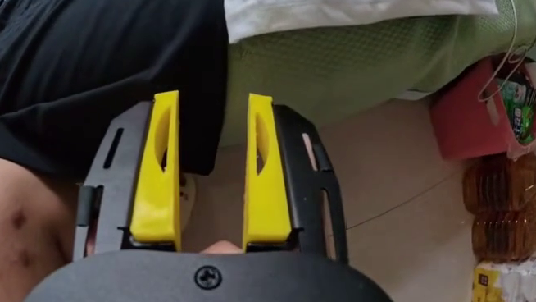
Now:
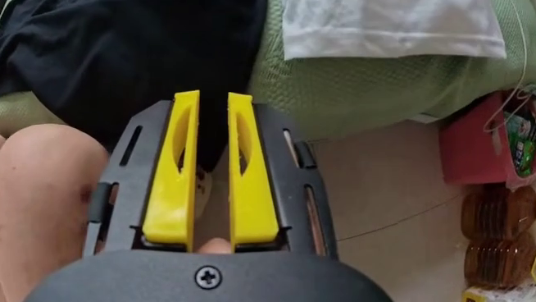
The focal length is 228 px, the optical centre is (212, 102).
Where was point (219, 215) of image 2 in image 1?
[209, 217]
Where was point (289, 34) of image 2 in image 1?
[232, 11]
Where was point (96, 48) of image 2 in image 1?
[36, 60]
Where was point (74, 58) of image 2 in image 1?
[19, 73]
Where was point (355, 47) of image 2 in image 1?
[312, 14]
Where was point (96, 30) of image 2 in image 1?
[36, 41]
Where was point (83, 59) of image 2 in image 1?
[26, 73]
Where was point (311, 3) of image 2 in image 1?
out of view
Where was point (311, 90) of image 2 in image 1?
[270, 76]
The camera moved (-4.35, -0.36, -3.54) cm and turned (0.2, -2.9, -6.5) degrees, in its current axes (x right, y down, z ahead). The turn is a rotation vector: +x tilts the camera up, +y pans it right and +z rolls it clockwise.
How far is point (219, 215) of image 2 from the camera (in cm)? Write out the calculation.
Match in image 1: (209, 217)
Lens distortion: too large to triangulate
Estimated depth ~ 63.5 cm
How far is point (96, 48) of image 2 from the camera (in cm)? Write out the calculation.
Match in image 1: (36, 60)
Lens distortion: too large to triangulate
Estimated depth ~ 27.3 cm
